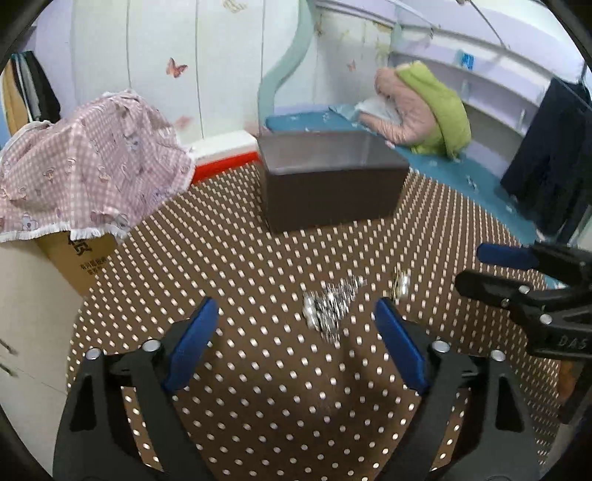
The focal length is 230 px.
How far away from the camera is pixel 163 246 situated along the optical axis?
0.202 metres

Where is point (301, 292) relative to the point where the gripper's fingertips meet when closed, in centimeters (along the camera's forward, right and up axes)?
(4.3, 0.4, -0.8)

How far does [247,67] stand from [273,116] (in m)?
0.390

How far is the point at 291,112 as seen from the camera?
1.399 meters

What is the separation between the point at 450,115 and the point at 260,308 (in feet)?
4.514

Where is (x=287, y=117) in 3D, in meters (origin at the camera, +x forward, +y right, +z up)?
(1.349, -0.055, 0.794)

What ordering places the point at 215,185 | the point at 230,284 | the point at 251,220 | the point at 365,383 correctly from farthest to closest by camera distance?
the point at 215,185 > the point at 251,220 > the point at 230,284 > the point at 365,383

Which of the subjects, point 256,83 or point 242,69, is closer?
point 242,69

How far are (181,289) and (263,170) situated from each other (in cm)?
12.5

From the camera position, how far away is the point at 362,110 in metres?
1.241

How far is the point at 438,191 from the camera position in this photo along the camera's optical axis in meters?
0.292

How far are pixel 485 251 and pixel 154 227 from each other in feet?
1.079

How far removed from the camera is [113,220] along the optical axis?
0.525 m

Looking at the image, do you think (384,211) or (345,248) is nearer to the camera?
(345,248)

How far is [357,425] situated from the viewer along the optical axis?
10.2 centimetres

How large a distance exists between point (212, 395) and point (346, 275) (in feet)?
0.456

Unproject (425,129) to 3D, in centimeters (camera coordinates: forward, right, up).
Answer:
(99.4, 70.8, 59.5)

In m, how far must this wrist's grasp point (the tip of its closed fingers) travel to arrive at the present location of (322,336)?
0.042

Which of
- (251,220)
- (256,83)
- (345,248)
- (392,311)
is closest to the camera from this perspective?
(392,311)

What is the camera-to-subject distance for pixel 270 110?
1310mm

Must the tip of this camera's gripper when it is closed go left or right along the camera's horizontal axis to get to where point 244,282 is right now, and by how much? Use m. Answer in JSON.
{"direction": "left", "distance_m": 0.041}

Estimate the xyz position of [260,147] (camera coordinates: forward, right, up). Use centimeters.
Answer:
(20.8, -3.5, 8.9)

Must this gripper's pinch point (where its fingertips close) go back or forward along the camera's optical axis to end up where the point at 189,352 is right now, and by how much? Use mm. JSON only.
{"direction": "back", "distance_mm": 57}

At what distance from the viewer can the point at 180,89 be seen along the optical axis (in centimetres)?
95.8

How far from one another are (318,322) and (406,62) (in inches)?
80.26

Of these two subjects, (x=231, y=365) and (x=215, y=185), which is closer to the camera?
(x=231, y=365)

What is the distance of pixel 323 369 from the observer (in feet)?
0.431
